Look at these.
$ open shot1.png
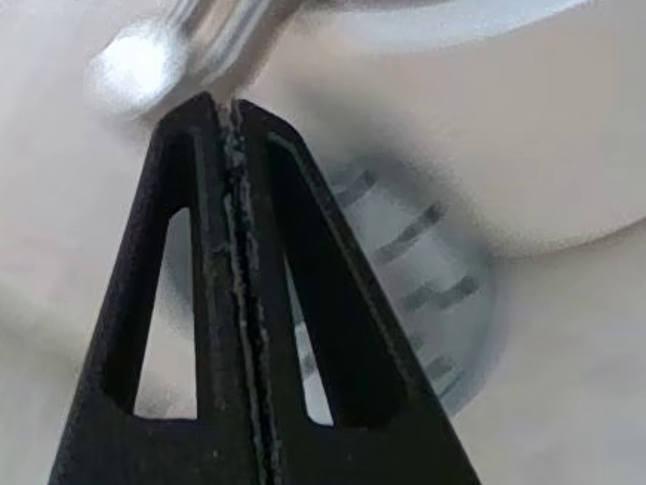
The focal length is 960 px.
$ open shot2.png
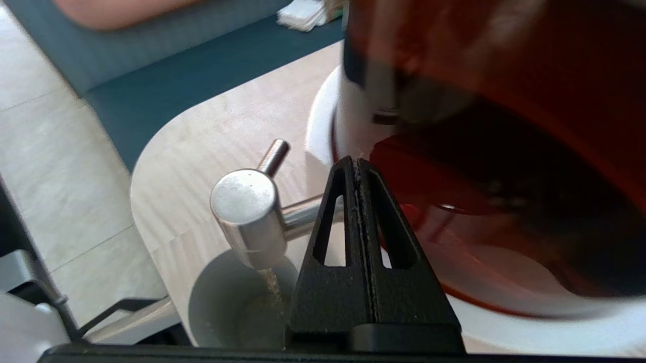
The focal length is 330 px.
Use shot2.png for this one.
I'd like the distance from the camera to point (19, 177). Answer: 135.6 cm
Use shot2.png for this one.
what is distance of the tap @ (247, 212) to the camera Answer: 11.1 cm
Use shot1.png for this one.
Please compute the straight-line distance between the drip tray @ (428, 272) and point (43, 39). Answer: 29.0 cm
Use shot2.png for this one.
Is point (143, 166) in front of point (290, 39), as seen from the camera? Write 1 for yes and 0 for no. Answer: 1
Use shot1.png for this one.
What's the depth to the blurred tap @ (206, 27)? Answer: 23.9 cm
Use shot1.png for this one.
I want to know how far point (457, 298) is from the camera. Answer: 41.1 cm
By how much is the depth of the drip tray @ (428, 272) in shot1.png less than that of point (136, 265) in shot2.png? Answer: 73.1 cm
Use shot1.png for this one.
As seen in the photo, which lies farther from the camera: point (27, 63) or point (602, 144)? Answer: Point (27, 63)
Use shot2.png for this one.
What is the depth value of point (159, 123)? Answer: 87.8 cm
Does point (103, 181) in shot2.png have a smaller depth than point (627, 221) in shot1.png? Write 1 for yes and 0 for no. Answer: 0
